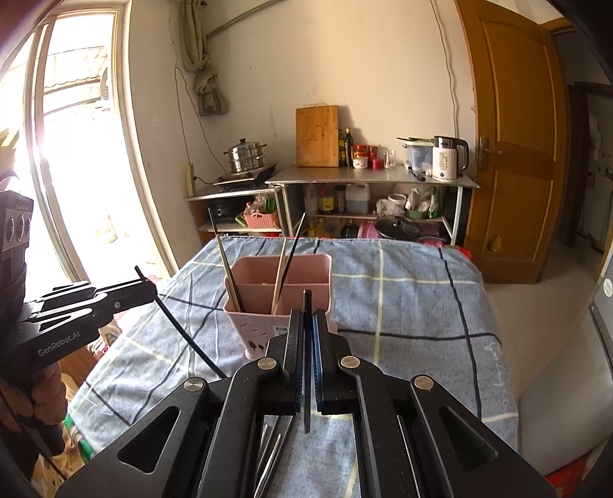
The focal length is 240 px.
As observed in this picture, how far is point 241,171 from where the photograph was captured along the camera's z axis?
1456mm

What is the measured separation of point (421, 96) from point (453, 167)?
627 millimetres

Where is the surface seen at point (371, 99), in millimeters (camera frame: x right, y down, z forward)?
(443, -1054, 1268)

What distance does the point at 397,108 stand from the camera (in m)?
1.249

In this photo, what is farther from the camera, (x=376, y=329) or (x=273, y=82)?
(x=273, y=82)

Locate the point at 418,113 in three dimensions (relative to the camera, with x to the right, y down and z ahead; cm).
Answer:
(75.6, -95.7, 121.6)

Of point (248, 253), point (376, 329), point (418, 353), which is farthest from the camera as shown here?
point (248, 253)

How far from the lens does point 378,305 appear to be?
1.386 feet

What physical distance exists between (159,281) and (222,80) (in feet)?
5.747

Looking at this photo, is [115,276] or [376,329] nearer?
[376,329]

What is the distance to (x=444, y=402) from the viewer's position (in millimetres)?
54

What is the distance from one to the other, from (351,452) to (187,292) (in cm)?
49.3

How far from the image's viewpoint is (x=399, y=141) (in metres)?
1.364

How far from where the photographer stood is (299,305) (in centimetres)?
32.9

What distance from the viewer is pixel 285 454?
0.216 m

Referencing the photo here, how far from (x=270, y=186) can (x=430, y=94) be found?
1247mm

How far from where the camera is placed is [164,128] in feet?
3.903

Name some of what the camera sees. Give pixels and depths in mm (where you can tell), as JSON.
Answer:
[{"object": "window", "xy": [77, 153]}, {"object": "pink divided basket", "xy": [268, 326], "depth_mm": 303}]
